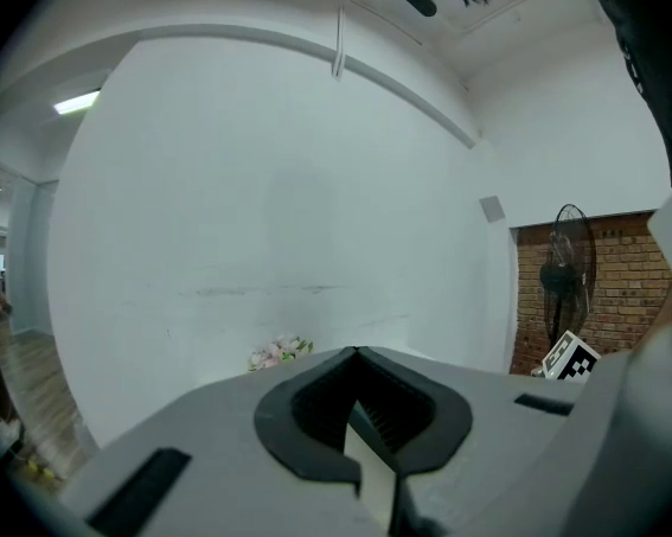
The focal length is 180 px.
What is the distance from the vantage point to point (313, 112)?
56.5 cm

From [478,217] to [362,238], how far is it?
1103 millimetres

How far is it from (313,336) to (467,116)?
2.052 metres

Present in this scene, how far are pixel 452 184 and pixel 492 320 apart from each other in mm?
1133

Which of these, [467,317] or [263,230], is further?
[467,317]

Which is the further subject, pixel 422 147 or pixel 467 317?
pixel 467 317

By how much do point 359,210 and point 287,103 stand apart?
51.1 cm

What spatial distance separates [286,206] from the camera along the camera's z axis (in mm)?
541

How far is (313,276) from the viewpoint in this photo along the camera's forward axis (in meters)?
0.579

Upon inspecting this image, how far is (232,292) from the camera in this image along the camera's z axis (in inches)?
18.93

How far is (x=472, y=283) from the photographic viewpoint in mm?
1019

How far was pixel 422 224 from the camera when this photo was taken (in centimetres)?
80.0

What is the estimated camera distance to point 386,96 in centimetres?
72.6

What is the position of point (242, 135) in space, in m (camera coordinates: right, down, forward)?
(-0.316, -0.430, 0.471)

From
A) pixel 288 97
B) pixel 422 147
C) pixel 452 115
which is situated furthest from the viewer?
pixel 452 115

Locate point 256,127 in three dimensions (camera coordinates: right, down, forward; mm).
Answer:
(-280, -474, 487)

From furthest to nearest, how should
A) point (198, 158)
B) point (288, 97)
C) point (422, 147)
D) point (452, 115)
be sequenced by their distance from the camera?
1. point (452, 115)
2. point (422, 147)
3. point (288, 97)
4. point (198, 158)

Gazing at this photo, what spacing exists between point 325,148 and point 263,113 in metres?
0.263

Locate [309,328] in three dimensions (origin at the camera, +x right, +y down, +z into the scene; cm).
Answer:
(-8.6, 19.7, 57.0)

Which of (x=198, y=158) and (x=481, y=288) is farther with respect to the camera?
(x=481, y=288)

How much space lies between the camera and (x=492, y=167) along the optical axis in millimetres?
1029

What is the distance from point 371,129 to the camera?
2.226 ft

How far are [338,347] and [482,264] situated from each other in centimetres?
124.0
